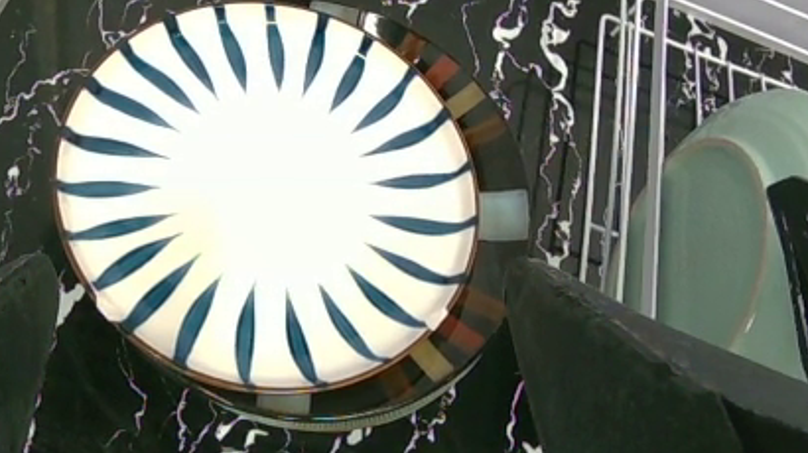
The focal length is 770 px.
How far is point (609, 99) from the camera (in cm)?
58.6
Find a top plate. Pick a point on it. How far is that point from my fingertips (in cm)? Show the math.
Where the fingertips would meet: pixel (286, 280), depth: about 14.9 cm
Top plate: pixel (269, 192), depth: about 37.0 cm
Forward = object depth - fingertip depth = 37.0 - 14.9 = 22.1 cm
Right of the fingertips: about -1.1 cm
Down from the fingertips: about -1.4 cm
Total distance = sqrt(forward^2 + right^2 + down^2) = sqrt(22.1^2 + (-1.1)^2 + (-1.4)^2) = 22.2 cm
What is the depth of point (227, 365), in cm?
32.7
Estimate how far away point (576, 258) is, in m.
0.52
